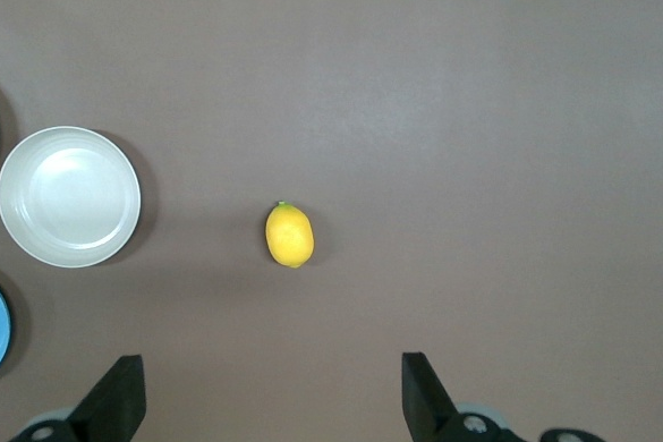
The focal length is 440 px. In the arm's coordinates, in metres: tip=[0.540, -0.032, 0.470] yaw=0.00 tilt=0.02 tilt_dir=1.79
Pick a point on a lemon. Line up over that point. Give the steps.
Lemon: pixel (289, 232)
Spot straight below the gripper: (293, 215)
Offset right in the picture ≈ -0.006 m
Offset up in the picture ≈ -0.022 m
Picture right, in the arm's axes = (cos(yaw), sin(yaw)) = (cos(0.00), sin(0.00)) = (1.000, 0.000)
Picture up, in the arm's axes = (-sin(yaw), cos(yaw)) = (0.000, 1.000)
Move = offset right · picture right + offset up · picture up = -0.006 · (1.000, 0.000) + (-0.022) · (0.000, 1.000) = (-0.006, -0.022) m
Goal = tip + move = (0.540, -0.032) + (-0.006, -0.022) = (0.534, -0.054) m
Distance to move = √((-0.006)² + (-0.022)²) = 0.023 m
Lined up to begin with (within 0.02 m)? 0.023 ≥ 0.02, so no
